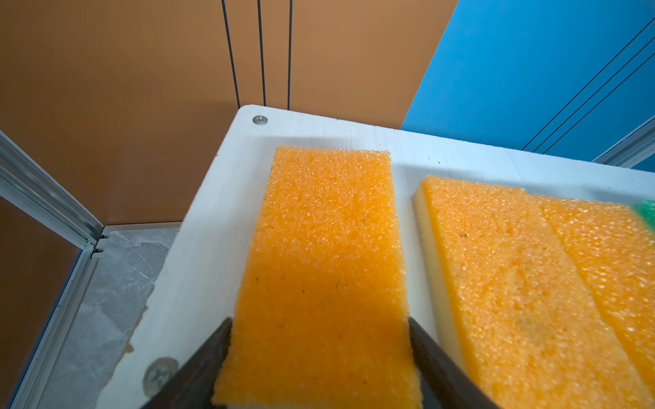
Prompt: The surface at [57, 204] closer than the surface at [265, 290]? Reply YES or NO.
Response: NO

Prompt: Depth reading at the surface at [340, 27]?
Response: about 28.0 cm

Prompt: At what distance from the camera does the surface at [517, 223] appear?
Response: about 12.8 cm

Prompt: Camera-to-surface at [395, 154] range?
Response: about 18.5 cm

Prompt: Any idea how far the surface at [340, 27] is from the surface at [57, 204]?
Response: about 54.8 cm

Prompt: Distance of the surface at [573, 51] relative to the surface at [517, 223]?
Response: about 43.1 cm

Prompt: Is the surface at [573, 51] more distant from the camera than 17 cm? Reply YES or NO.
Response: YES

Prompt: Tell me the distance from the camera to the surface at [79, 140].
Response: about 34.5 cm

